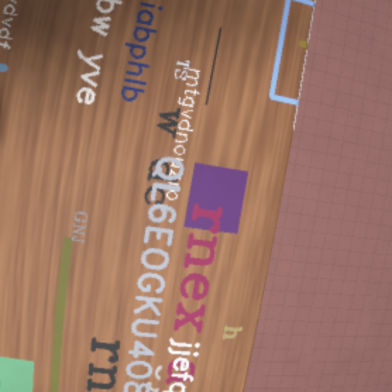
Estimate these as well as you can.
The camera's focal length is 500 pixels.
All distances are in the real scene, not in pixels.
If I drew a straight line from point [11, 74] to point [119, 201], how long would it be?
9.6 centimetres
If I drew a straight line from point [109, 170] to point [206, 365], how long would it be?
14.0 centimetres
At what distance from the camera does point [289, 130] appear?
30.3 centimetres
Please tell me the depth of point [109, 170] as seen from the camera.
28.4 centimetres
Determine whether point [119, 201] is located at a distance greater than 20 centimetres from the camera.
Yes
